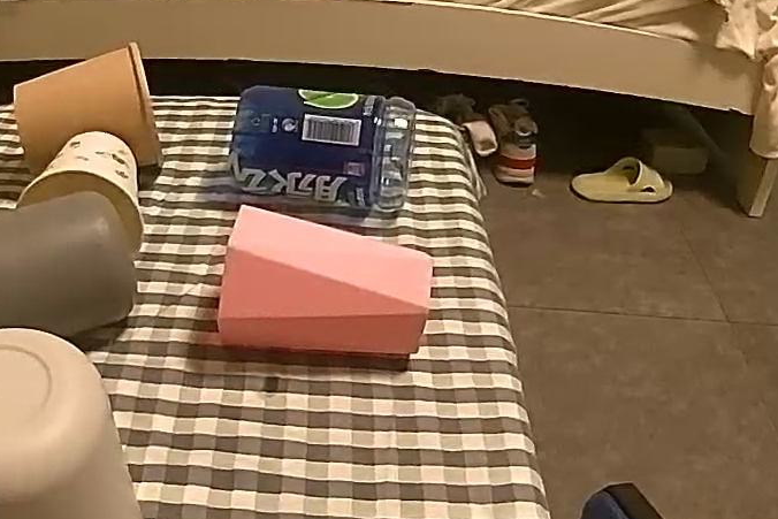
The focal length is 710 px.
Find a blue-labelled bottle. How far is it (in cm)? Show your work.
Position in the image: (297, 146)
Endpoints: (231, 136), (410, 158)
Size in pixels = √((410 − 231)² + (158 − 136)²) = 180 px
Actual size ≈ 11.0 cm
Depth = focal length × actual size / size in pixels = 710 × 11.0 / 180 = 43.4 cm
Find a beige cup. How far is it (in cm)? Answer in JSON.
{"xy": [105, 94], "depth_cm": 43.2}
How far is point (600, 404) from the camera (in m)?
0.992
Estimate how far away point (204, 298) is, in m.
0.386
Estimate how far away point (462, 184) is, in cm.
48.0
